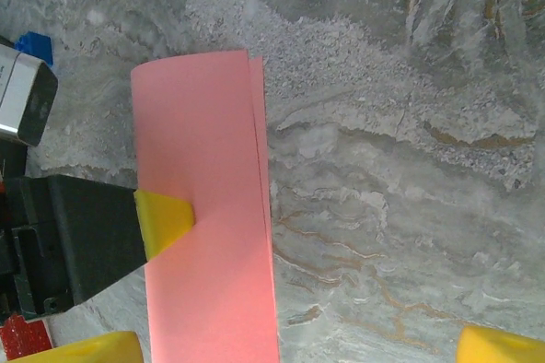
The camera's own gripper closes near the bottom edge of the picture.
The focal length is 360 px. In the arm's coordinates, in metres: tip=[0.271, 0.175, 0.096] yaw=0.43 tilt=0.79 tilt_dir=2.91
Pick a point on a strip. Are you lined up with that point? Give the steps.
Strip: pixel (216, 302)
Where the gripper would land if lowered straight down: (414, 291)
Offset right in the image ≈ -0.109 m
Offset up in the image ≈ -0.016 m
Image right, in the arm's axes = (cos(yaw), sin(yaw)) = (cos(0.43), sin(0.43)) = (0.909, 0.417)
Image up, in the arm's axes = (-sin(yaw), cos(yaw)) = (-0.417, 0.909)
Move = offset right × image right + offset up × image up = -0.109 × (0.909, 0.417) + (-0.016) × (-0.417, 0.909) = (-0.092, -0.060) m
Goal = tip + move = (0.271, 0.175) + (-0.092, -0.060) = (0.179, 0.115) m
Length of the move = √((-0.092)² + (-0.060)²) = 0.110 m
Lined up (within 0.02 m)? 0.110 ≥ 0.02, so no
